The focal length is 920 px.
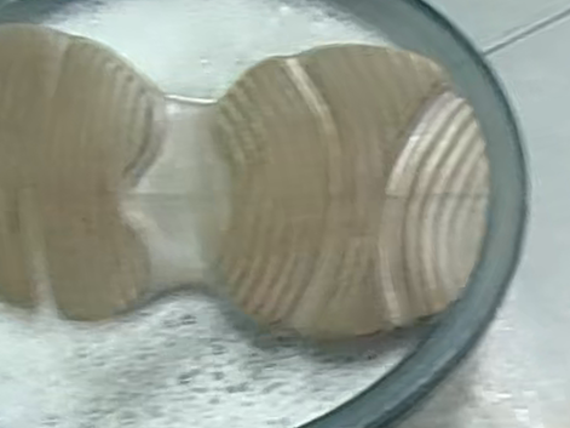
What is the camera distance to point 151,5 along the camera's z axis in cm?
51.1

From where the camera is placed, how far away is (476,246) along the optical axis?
0.376 metres

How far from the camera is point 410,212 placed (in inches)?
14.39

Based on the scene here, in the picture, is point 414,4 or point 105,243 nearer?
point 105,243

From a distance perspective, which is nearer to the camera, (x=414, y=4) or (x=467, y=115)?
(x=467, y=115)

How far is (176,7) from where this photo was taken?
1.673 feet

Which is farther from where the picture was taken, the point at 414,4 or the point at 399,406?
the point at 414,4

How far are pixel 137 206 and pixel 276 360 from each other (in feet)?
0.288

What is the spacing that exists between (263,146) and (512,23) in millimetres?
324

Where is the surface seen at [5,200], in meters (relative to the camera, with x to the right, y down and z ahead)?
(-0.121, -0.006, 0.400)

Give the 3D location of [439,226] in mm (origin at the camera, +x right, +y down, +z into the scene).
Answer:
(62, 5, 368)

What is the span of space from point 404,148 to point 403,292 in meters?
0.057

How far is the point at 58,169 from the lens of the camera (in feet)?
1.287

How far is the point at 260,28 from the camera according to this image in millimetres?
506

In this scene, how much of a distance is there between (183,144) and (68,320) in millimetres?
90

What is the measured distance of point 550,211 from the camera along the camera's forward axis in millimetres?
531

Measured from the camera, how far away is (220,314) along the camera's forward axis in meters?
0.397

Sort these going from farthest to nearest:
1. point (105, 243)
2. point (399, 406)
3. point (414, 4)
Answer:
point (414, 4), point (105, 243), point (399, 406)

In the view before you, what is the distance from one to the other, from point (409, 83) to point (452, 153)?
33 mm

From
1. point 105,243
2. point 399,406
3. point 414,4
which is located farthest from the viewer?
point 414,4

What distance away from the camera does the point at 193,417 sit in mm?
369

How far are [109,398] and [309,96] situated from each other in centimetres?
14.7

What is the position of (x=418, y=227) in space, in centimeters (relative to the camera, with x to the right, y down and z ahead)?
(5.3, 0.5, 36.6)
